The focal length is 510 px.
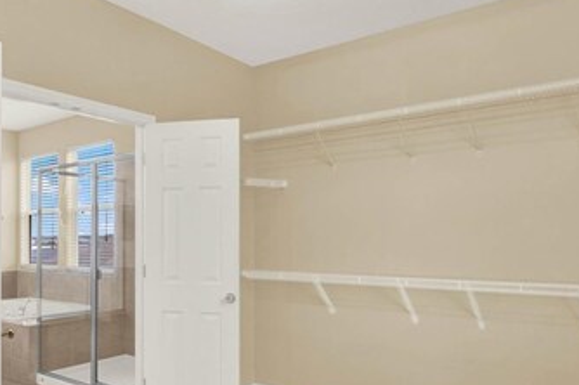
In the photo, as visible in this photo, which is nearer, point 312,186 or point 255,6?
point 255,6

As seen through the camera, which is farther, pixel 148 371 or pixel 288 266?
pixel 288 266

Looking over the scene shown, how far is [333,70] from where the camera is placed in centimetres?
427

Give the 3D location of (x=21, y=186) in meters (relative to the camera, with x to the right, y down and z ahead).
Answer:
(-3.65, -0.10, 6.55)

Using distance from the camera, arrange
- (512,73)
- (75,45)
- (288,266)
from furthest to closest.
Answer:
(288,266) → (512,73) → (75,45)

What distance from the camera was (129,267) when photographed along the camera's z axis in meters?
4.19

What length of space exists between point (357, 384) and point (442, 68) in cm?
235

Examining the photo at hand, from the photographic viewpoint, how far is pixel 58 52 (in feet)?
9.54

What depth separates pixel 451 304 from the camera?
3694 mm

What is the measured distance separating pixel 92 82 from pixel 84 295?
2.21 m

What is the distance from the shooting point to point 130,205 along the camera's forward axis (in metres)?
4.24

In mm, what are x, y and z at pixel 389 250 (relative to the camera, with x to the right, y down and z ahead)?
(696, 437, 3905)

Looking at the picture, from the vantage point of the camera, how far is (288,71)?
4495 millimetres

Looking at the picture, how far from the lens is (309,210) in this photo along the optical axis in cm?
426

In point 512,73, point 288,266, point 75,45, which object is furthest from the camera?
point 288,266

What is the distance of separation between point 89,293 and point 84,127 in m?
2.33

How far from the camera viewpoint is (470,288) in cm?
344

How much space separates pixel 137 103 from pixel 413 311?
2.42 meters

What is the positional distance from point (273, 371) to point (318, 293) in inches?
32.2

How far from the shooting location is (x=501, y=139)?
364cm

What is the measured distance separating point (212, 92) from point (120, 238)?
1465mm

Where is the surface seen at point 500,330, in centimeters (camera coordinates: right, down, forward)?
(133, 91, 353)
